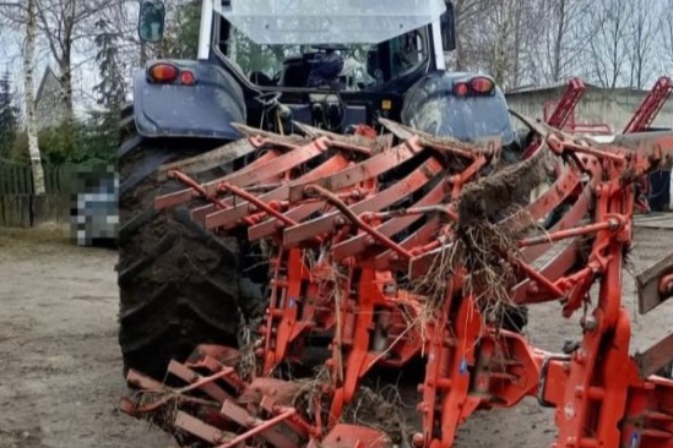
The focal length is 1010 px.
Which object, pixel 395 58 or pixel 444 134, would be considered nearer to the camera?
pixel 444 134

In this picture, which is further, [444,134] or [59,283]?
[59,283]

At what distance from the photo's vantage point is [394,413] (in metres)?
3.75

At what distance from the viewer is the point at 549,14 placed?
2395 cm

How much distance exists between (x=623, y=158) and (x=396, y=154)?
1.10 metres

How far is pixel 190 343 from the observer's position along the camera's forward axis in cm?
502

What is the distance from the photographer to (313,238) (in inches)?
140

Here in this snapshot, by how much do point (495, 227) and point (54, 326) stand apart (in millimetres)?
6648

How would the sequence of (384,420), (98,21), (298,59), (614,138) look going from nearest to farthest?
(614,138) < (384,420) < (298,59) < (98,21)

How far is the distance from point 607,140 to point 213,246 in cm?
234

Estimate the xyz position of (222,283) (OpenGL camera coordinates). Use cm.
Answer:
(-54, -29, -494)

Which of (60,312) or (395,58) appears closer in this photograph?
(395,58)

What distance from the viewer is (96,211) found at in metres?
15.1

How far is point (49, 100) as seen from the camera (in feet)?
83.0

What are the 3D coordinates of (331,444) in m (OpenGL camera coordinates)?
(-0.02, -0.76, -3.46)

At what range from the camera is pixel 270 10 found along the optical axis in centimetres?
616

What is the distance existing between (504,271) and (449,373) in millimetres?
495

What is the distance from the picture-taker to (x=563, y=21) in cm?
2373

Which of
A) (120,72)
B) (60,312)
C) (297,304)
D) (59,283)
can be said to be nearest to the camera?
(297,304)

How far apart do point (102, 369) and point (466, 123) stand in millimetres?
3035

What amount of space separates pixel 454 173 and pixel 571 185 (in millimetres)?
790

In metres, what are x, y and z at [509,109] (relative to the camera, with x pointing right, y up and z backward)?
(0.84, 0.56, -4.89)

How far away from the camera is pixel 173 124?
505 cm
